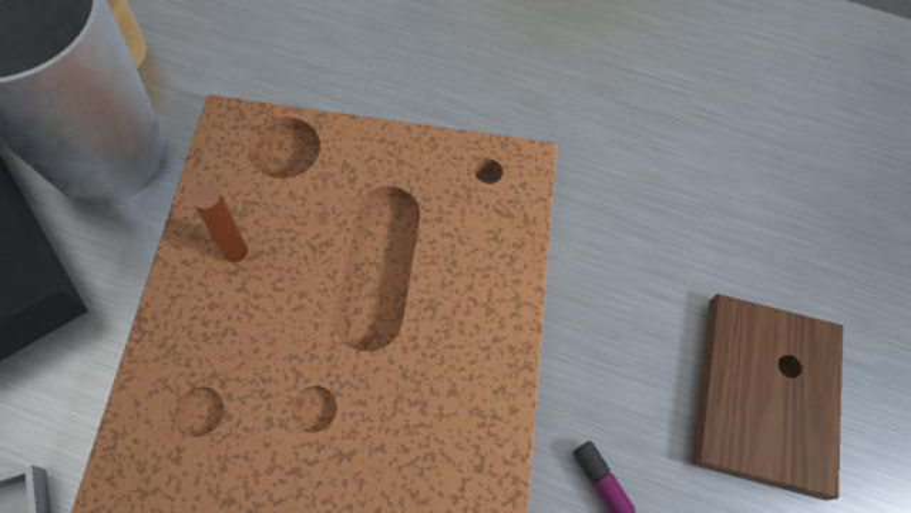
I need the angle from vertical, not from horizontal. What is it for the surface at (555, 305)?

90°

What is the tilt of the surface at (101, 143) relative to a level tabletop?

86°

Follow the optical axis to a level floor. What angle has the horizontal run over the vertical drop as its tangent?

24°

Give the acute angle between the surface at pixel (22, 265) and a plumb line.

90°

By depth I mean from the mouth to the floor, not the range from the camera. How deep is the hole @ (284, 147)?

0.4 inches

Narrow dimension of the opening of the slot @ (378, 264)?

1.1 inches

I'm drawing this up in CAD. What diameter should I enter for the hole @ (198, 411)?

0.7 inches

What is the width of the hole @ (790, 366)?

0.4 inches

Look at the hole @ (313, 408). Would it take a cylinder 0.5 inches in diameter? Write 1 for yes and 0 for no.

1

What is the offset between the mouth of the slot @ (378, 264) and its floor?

0.3 inches

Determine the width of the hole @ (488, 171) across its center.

0.5 inches

